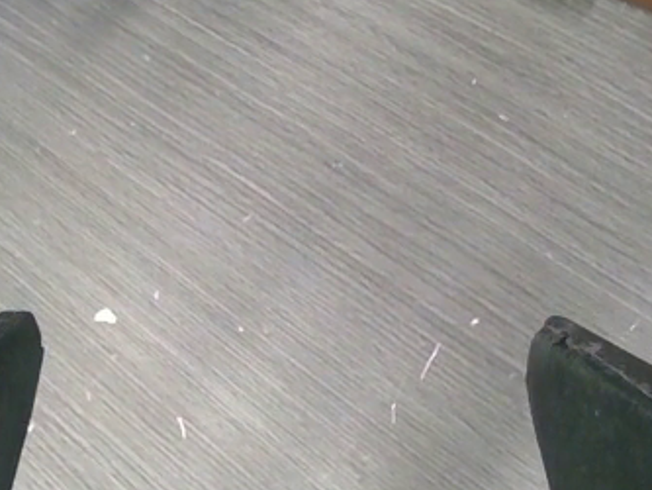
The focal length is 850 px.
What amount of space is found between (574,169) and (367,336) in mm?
113

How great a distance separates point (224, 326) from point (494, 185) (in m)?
0.135

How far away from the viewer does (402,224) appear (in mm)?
376

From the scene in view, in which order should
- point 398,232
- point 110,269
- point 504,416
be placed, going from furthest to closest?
point 110,269 → point 398,232 → point 504,416

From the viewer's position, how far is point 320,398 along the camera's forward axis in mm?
367

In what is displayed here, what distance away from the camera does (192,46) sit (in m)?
0.420

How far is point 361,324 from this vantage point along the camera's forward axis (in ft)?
1.215

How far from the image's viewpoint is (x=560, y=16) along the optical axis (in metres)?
0.380

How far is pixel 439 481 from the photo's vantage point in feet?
1.145

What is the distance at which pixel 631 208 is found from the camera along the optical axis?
35.5 cm

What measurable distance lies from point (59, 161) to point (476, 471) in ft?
0.816

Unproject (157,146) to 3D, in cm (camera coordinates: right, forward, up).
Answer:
(-8.3, 41.2, 4.9)

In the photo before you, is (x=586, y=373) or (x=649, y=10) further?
(x=649, y=10)

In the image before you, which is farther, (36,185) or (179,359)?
(36,185)

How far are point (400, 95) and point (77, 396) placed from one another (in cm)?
20.5

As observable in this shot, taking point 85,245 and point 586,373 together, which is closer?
point 586,373

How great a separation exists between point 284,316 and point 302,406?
4.0cm

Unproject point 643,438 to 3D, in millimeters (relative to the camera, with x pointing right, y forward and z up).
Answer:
(37, 102, -23)

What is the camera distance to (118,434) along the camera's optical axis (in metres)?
0.384

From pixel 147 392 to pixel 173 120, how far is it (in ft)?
0.432

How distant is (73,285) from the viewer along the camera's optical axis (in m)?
0.406

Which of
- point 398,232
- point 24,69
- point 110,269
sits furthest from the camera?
point 24,69

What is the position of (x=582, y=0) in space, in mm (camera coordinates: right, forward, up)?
(114, 379, 109)
